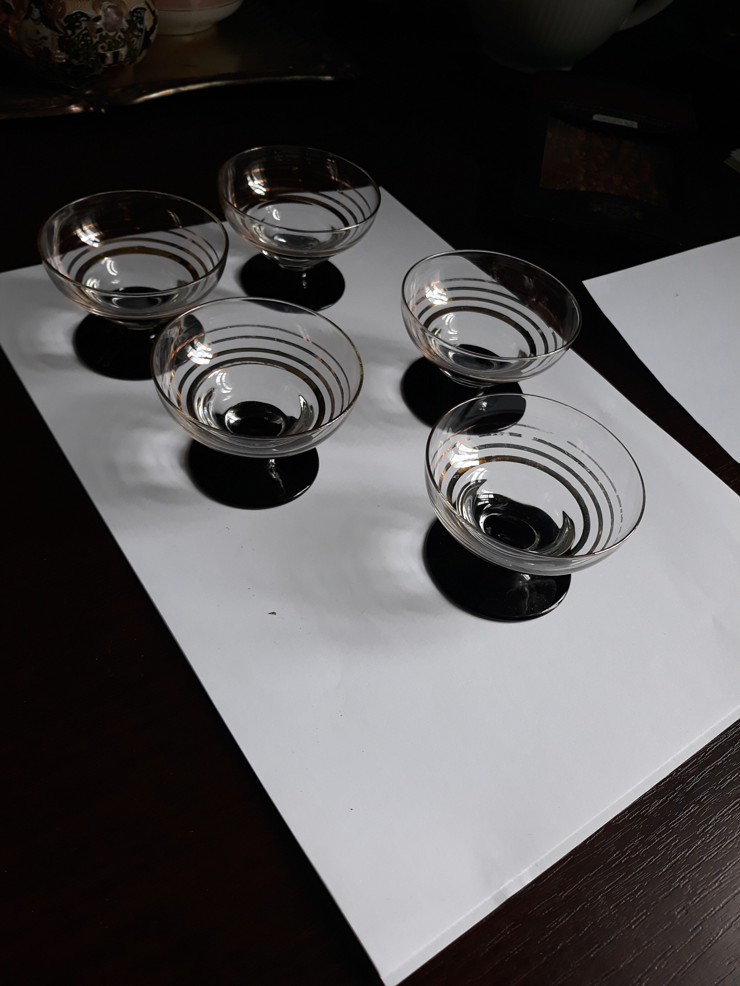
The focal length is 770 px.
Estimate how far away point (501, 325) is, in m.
0.384
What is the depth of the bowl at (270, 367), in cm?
35.3
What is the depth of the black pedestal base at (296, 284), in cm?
48.0
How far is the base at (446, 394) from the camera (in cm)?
43.2
